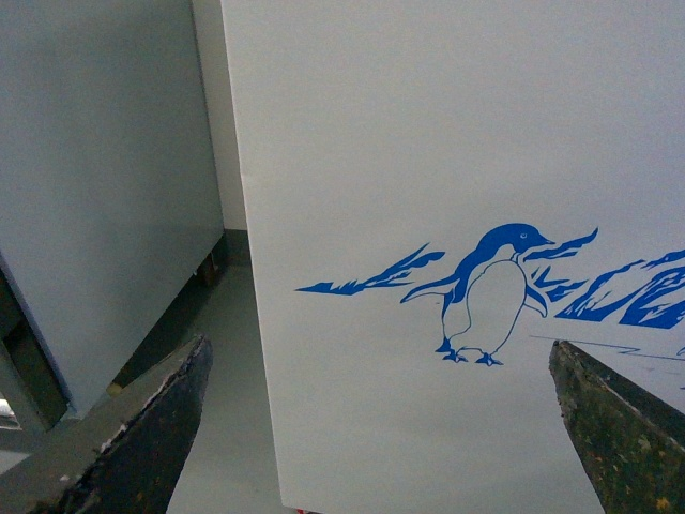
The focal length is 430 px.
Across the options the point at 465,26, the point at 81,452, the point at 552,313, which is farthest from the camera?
the point at 552,313

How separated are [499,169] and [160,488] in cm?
25.8

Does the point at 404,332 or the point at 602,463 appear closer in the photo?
the point at 602,463

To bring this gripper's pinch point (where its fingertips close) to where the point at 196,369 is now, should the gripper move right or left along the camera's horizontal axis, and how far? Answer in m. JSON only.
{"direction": "left", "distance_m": 0.040}

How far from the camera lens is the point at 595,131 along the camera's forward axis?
0.254 metres

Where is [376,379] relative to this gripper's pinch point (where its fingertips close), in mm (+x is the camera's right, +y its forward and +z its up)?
(22, 293, -86)

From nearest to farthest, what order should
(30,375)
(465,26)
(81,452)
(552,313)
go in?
(81,452), (465,26), (552,313), (30,375)

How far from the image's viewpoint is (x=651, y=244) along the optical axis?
28.5 cm

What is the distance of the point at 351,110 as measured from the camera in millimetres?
269

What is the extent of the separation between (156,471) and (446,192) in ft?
0.816

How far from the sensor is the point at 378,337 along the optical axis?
368 mm

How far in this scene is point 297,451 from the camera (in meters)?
0.474

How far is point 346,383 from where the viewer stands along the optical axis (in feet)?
1.325

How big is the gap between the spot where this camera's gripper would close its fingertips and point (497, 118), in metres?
0.210

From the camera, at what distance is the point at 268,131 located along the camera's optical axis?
11.22 inches

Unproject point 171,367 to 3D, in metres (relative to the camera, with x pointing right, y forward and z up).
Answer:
(-0.033, 0.083, -0.020)

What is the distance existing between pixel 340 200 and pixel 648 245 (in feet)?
0.691

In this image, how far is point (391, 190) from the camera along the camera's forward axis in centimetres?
29.2

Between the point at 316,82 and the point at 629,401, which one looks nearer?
the point at 629,401

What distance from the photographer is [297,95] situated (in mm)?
270

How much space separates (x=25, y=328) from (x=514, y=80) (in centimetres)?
56.0

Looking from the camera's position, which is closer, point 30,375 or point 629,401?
point 629,401

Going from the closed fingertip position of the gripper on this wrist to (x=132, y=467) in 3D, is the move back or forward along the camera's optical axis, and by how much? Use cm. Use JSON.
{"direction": "back", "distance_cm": 3.2}

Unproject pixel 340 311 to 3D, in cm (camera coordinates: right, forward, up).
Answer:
(-0.1, 35.9, -4.0)

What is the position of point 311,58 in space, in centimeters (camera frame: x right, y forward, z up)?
(-1.8, 25.8, 12.4)

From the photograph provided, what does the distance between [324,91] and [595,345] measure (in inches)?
11.13

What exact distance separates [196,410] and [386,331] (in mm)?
281
